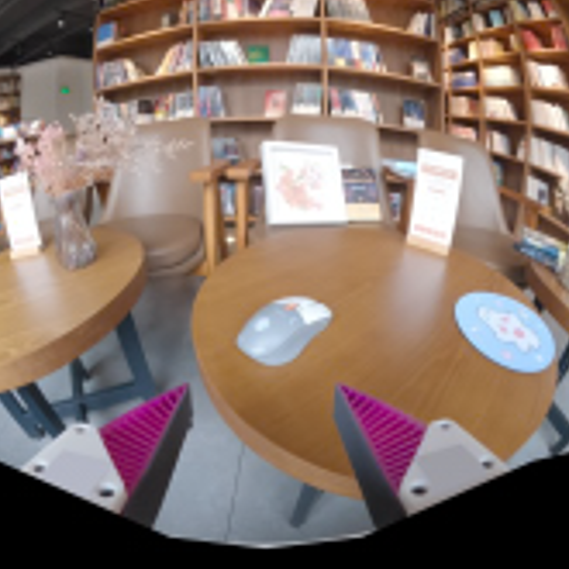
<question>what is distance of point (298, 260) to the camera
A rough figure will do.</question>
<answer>55 cm</answer>
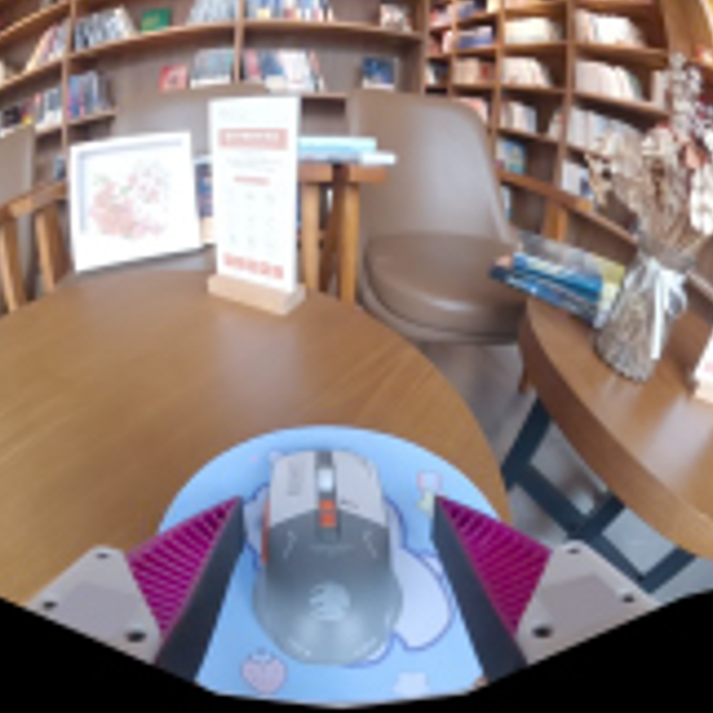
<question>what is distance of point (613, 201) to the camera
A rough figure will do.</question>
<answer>177 cm</answer>
